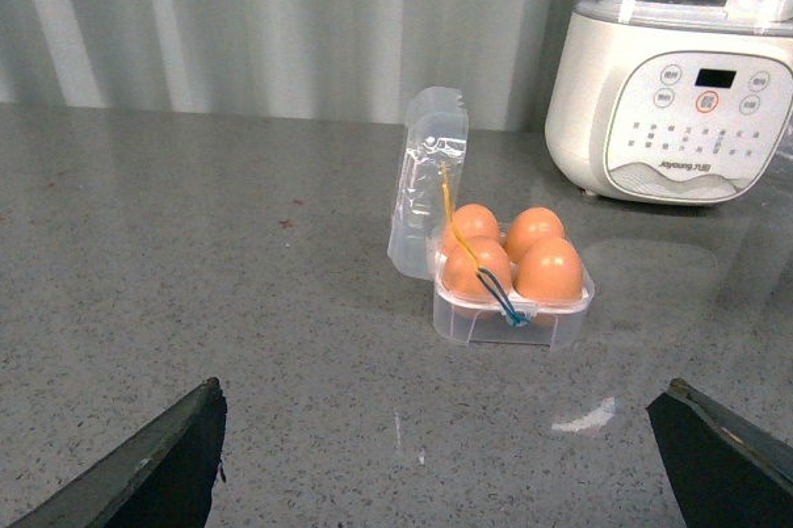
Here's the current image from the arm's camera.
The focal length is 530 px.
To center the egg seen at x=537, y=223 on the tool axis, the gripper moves 9.0 cm right and 7.0 cm down.
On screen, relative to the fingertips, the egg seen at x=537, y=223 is higher.
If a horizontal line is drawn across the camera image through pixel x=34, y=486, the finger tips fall above it.
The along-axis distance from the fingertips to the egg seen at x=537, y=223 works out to 24.9 cm.
